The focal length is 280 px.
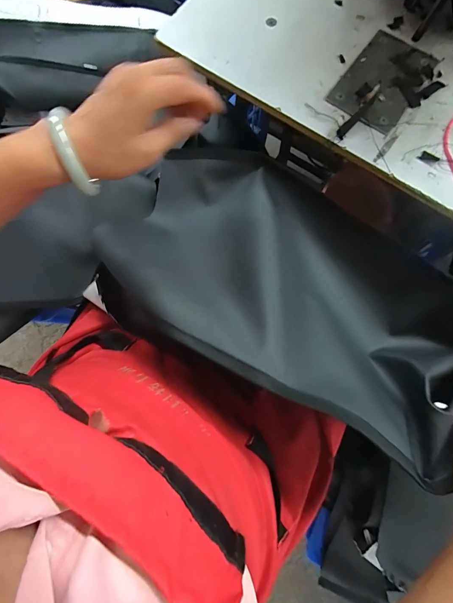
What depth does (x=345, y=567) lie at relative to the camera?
48.6 centimetres

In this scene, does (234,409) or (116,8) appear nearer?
(234,409)

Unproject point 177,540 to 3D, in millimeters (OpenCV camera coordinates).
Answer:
(-29, 143, 170)

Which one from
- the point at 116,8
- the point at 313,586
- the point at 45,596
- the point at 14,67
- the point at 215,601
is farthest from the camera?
the point at 313,586

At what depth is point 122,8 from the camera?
657mm

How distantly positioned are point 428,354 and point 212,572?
0.301 meters

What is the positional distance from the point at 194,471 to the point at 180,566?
0.283ft

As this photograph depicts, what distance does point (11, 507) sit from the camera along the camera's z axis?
0.474ft

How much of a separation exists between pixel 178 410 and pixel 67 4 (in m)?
0.950

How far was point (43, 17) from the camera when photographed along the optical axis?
0.644 meters

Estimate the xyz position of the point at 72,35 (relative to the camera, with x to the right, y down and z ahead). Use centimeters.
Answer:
(-34.9, -60.5, 61.9)

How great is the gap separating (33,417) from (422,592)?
34.9 centimetres

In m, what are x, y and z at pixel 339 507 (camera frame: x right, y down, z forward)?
(0.203, 0.373, 0.514)

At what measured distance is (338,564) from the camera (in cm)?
49.2

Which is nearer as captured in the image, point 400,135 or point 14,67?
point 400,135

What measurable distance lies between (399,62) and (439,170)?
0.536ft

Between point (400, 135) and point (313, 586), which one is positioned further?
point (313, 586)

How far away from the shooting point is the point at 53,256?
43.3 cm

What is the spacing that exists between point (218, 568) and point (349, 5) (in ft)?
2.128

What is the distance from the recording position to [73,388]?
0.909 ft

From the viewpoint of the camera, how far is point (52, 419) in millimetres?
187

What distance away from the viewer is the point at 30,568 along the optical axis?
14.0cm

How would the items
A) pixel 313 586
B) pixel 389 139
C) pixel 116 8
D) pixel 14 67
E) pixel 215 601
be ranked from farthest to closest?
pixel 313 586
pixel 116 8
pixel 14 67
pixel 389 139
pixel 215 601
